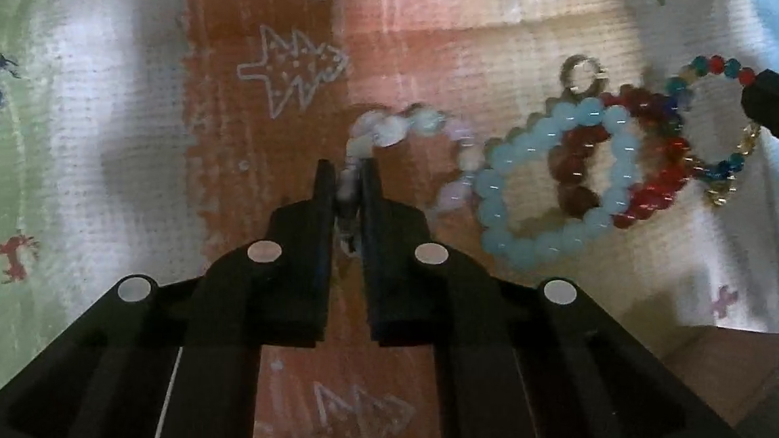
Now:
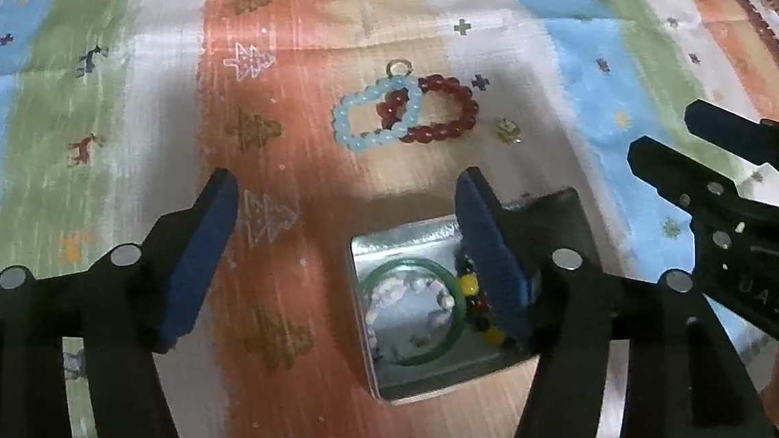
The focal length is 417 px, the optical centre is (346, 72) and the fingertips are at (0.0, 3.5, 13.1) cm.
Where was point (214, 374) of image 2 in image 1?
out of view
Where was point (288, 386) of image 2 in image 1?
out of view
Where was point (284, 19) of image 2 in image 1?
out of view
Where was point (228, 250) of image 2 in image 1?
out of view
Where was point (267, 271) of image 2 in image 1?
out of view
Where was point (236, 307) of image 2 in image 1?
out of view
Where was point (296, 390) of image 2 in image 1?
out of view
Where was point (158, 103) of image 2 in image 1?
[117, 178]
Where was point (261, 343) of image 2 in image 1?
out of view
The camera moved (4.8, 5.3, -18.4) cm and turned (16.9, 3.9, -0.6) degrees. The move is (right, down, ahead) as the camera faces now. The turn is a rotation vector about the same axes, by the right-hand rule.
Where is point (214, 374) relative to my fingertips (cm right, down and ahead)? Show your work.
In image 1: out of view, so can't triangulate
Depth ≈ 18.6 cm
Right of the camera ≈ -7.6 cm
Down from the camera ≈ 17.5 cm
Offset = (right, down, depth) − fingertips = (-7.6, 17.5, 18.6) − (0.0, 3.5, 13.1) = (-7.6, 14.0, 5.5) cm
Between the fingers? no
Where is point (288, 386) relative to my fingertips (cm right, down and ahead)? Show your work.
In image 1: out of view, so can't triangulate
Depth ≈ 18.9 cm
Right of the camera ≈ -3.3 cm
Down from the camera ≈ 18.2 cm
Offset = (right, down, depth) − fingertips = (-3.3, 18.2, 18.9) − (0.0, 3.5, 13.1) = (-3.3, 14.7, 5.8) cm
Between the fingers? no
